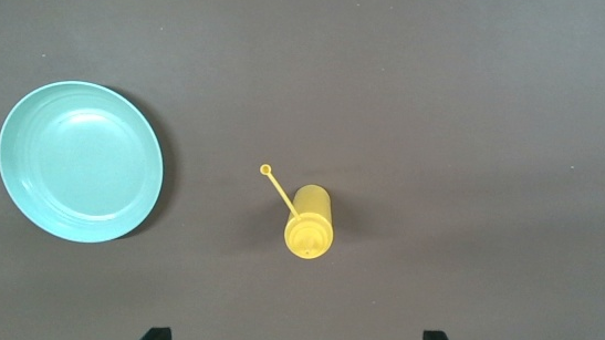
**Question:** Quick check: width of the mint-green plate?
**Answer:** 19.8 centimeters

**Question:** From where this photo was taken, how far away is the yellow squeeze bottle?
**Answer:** 41.2 centimeters

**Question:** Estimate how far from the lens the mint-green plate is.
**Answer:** 53.5 centimeters

